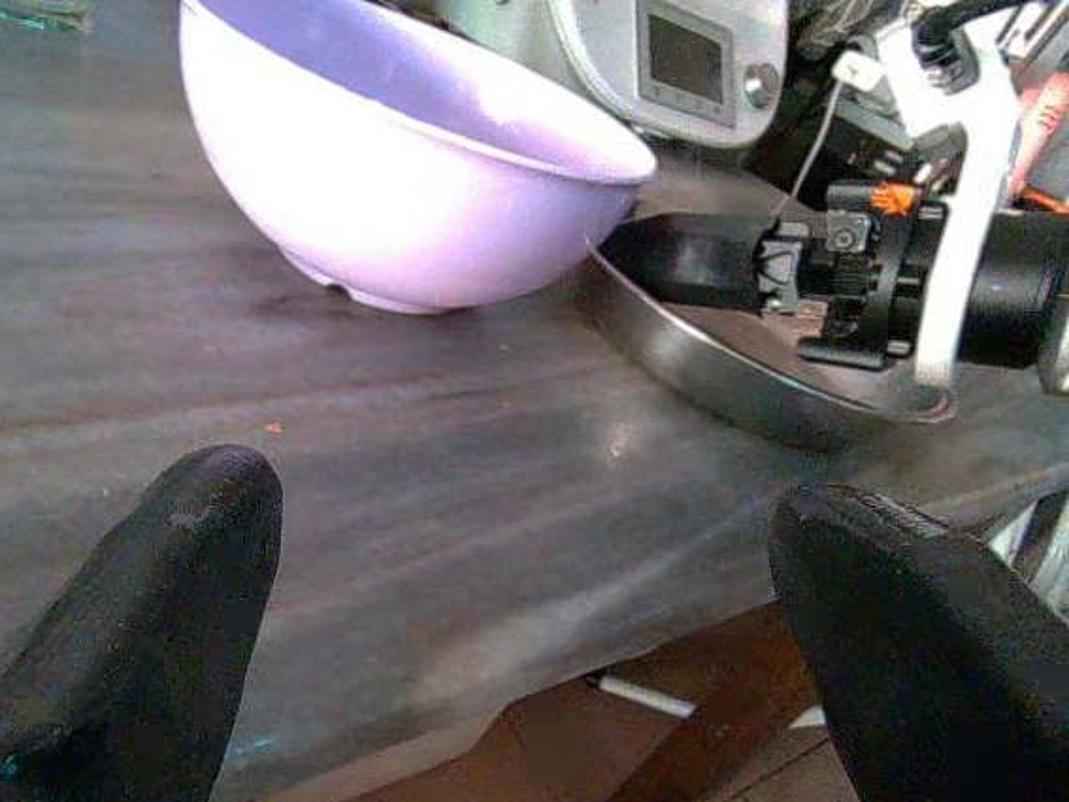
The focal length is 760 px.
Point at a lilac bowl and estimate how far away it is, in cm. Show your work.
Pixel: (393, 191)
Endpoints: (181, 66), (585, 248)
Span in pixels = sqrt((585 - 181)**2 + (248 - 66)**2) = 443 px
Physical span ~ 11.2 cm
Depth = focal length * physical span / span in pixels = 760 * 11.2 / 443 = 19.2 cm
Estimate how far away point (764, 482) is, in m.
0.23
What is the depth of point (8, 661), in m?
0.06
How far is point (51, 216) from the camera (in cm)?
20.4
